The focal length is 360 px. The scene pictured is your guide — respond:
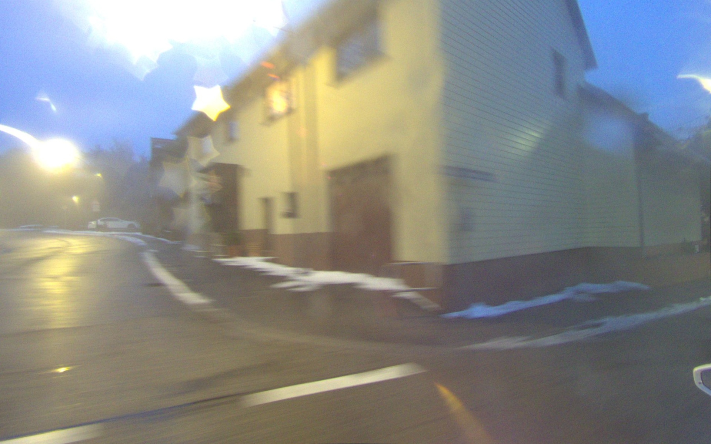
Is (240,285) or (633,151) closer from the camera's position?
(240,285)

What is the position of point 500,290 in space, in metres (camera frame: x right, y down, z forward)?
(2.94, 1.30, 7.54)

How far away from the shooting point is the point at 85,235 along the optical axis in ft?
123

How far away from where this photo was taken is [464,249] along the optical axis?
6526 millimetres

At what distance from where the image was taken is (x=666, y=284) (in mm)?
10011

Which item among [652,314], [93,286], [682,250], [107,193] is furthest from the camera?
[107,193]

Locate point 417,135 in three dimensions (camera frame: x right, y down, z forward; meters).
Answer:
(1.08, -1.56, 6.63)

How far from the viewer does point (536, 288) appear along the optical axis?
349 inches

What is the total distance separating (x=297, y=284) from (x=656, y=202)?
11.6 metres

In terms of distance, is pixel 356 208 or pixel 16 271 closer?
pixel 356 208

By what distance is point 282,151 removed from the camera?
34.4 ft

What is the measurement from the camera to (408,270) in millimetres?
6753

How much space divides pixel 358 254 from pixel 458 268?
98.5 inches

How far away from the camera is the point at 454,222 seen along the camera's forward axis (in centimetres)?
653

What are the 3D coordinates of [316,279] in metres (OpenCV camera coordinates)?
(-0.93, 1.19, 8.19)

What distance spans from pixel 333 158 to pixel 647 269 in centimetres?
901

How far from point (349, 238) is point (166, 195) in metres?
20.2

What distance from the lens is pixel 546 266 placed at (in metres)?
9.22

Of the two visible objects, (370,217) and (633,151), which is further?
(633,151)

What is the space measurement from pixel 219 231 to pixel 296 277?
5.10 meters

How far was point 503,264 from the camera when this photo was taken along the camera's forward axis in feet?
25.5

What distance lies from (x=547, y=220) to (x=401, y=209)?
4614mm

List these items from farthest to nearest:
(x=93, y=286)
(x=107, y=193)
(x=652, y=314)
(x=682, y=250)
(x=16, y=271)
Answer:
(x=107, y=193), (x=682, y=250), (x=16, y=271), (x=93, y=286), (x=652, y=314)
